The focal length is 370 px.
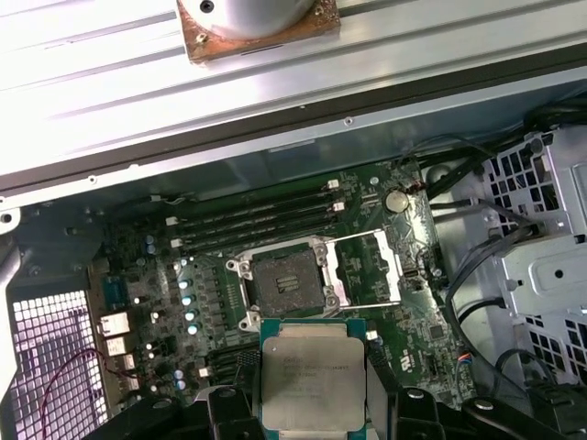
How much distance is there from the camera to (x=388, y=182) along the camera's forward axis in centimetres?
33.6

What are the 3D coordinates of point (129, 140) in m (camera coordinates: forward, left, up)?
(0.364, 0.162, 0.083)

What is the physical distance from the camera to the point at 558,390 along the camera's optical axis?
0.26 m

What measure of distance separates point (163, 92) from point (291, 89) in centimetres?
12.9

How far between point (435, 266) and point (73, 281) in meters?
0.30

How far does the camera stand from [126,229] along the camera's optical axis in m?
0.34

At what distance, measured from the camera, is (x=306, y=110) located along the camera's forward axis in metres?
0.19

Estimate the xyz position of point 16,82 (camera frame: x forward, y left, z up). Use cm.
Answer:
(36.8, 28.1, 14.5)

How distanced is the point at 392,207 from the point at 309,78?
6.06 inches

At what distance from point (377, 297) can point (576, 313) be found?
0.481 ft

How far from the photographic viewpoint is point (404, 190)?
1.099ft

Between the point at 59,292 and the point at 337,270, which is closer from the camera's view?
the point at 59,292

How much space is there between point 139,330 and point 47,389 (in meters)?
0.10

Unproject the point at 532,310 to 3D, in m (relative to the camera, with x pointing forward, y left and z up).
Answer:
(0.246, -0.165, -0.059)

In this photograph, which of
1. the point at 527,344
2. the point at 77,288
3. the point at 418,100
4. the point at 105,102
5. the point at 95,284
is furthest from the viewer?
the point at 105,102

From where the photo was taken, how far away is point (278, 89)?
364 millimetres

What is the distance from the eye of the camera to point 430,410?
0.332 ft

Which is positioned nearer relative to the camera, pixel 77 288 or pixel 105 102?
pixel 77 288

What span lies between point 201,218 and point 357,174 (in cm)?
14.9

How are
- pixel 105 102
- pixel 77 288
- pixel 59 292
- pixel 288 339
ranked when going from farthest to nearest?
pixel 105 102, pixel 77 288, pixel 59 292, pixel 288 339

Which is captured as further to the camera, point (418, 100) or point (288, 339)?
point (418, 100)

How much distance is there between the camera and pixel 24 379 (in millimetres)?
220

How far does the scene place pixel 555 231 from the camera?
264mm
